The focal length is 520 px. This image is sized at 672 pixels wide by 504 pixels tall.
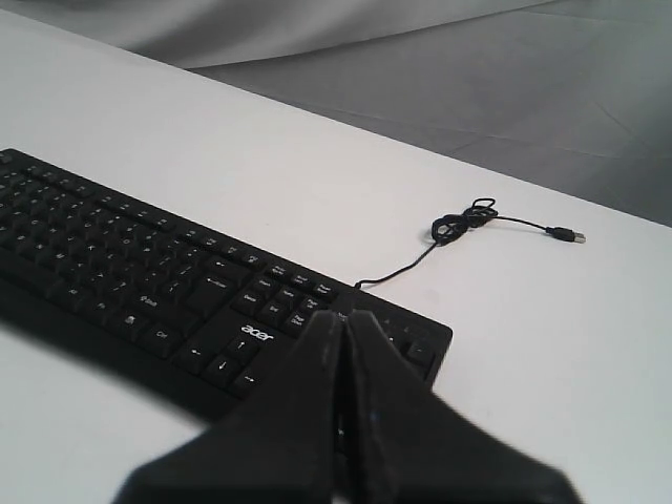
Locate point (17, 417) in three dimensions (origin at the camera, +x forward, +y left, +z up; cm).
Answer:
(29.2, 17.8, -10.5)

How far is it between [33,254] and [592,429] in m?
0.406

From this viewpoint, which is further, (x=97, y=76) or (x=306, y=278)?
(x=97, y=76)

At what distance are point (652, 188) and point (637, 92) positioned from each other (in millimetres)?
202

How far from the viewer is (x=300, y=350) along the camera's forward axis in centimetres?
9.5

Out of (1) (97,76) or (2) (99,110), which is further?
(1) (97,76)

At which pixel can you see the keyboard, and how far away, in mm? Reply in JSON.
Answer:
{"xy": [159, 273], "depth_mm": 371}

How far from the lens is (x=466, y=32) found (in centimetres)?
107.9

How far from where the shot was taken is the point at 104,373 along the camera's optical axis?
321 mm

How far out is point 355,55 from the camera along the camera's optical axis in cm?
119.3

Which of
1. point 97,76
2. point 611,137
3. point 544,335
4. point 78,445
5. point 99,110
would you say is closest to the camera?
point 78,445

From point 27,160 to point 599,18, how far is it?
0.982m

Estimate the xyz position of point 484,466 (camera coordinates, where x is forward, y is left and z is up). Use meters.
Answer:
(0.057, -0.016, -0.026)

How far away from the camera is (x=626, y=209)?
43.79 inches

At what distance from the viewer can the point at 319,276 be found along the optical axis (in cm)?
39.8

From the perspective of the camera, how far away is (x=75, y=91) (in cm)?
68.3

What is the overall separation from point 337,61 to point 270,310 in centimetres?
97.4

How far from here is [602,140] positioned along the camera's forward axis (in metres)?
1.068
